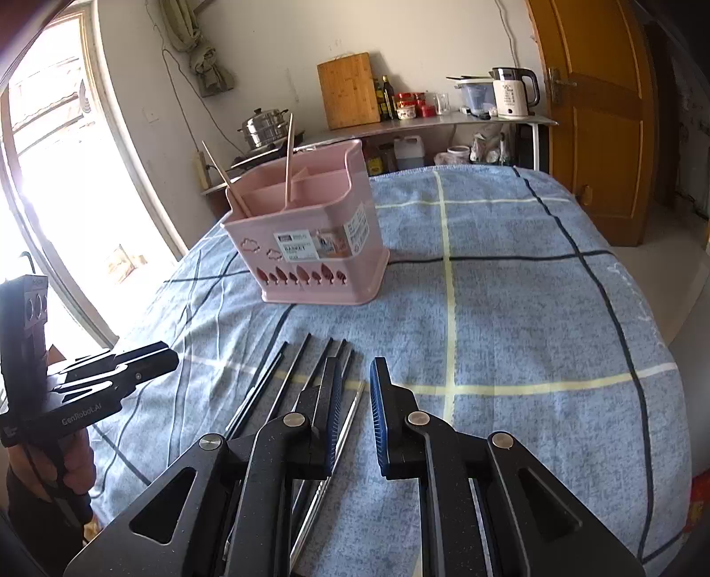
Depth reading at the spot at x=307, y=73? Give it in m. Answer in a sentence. The spot at x=307, y=73 is at a depth of 1.191 m.
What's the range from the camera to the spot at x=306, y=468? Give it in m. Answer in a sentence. The image puts the spot at x=306, y=468 at a depth of 0.064 m.
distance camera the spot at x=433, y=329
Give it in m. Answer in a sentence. Judging by eye, the spot at x=433, y=329 is 0.223 m from the camera.
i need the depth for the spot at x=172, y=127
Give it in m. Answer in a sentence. The estimated depth of the spot at x=172, y=127 from the camera is 1.044 m.
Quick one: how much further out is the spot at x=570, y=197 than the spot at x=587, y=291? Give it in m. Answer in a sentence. The difference in camera distance, the spot at x=570, y=197 minus the spot at x=587, y=291, is 0.143 m.
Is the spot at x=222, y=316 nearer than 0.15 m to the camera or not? no
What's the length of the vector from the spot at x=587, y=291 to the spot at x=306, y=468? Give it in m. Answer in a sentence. A straight line from the spot at x=587, y=291 to the spot at x=306, y=468 would be 0.274 m long.
